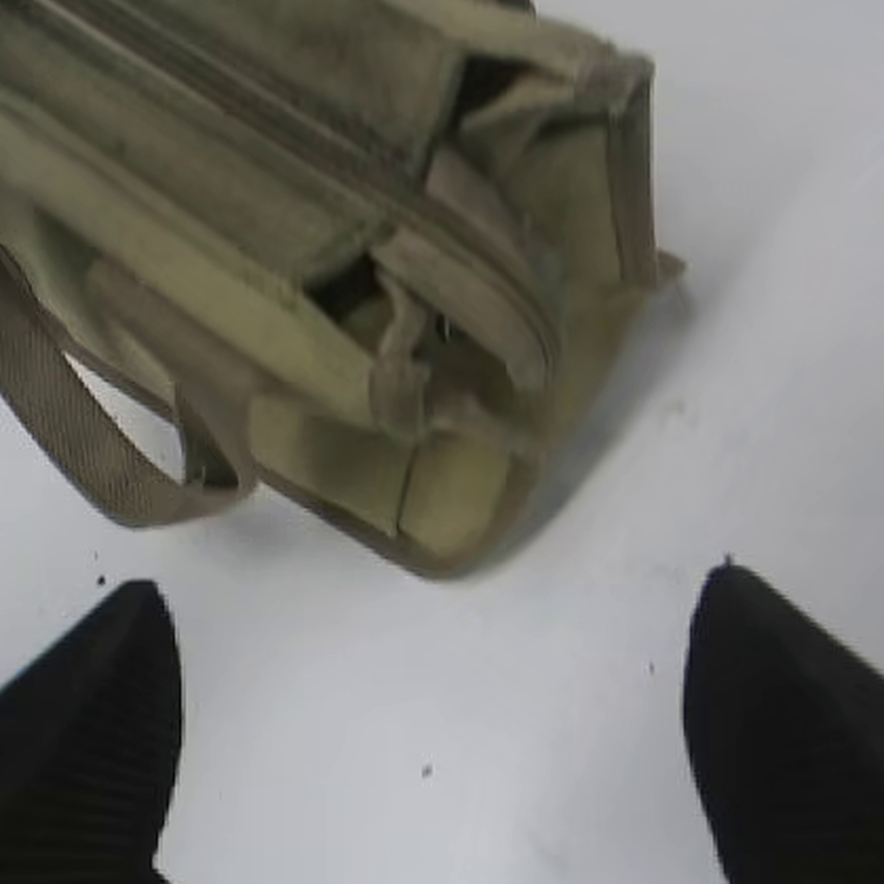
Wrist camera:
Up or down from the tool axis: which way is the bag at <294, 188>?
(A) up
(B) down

A

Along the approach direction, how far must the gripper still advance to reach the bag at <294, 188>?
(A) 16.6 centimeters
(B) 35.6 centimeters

A

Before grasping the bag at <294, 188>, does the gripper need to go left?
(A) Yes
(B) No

A

